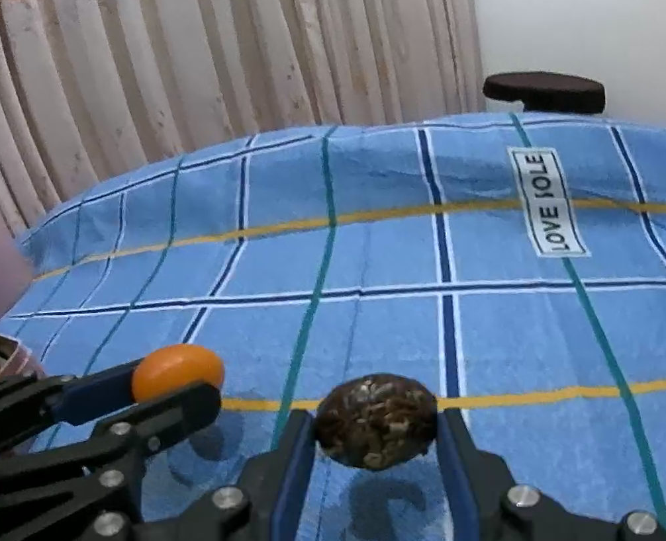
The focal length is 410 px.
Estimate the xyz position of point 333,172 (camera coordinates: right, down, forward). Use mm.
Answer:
(0, -75, 307)

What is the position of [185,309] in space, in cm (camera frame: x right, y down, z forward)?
(-10.2, 2.5, 26.6)

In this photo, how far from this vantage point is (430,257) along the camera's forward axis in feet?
0.819

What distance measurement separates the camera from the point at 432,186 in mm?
280

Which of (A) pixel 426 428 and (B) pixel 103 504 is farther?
(A) pixel 426 428

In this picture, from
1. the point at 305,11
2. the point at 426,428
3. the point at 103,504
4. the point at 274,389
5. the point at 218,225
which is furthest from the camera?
the point at 305,11

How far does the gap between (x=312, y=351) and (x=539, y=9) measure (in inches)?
98.67

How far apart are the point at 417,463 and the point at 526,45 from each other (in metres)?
2.550

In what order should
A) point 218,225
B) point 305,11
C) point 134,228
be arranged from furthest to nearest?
point 305,11
point 134,228
point 218,225

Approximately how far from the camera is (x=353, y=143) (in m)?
0.304

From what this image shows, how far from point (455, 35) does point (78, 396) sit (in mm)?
2383

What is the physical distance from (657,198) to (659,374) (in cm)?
16.5

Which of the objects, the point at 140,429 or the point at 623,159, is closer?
the point at 140,429

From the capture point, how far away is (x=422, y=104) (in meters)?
1.930

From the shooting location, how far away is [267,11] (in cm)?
115.9

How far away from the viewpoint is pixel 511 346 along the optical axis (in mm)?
175

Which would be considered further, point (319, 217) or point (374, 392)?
point (319, 217)

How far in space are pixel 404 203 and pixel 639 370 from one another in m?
0.193

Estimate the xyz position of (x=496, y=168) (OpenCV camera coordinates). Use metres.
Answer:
(0.113, -0.075, 0.264)

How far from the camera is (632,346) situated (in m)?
0.153

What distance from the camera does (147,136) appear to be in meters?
1.071

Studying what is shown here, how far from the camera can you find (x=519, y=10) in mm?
1835

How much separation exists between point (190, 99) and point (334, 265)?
114.5cm
